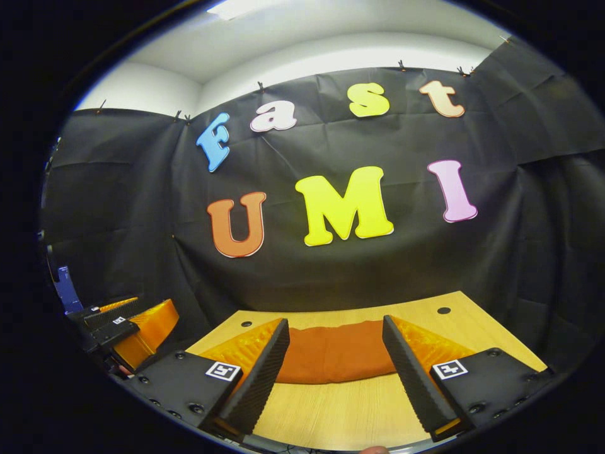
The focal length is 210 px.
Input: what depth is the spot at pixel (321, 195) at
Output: 0.76 m
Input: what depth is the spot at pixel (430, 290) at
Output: 0.67 m
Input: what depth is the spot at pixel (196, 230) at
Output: 0.87 m
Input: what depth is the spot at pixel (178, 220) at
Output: 0.90 m
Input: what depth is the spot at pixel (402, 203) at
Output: 0.69 m
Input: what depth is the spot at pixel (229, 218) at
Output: 0.83 m
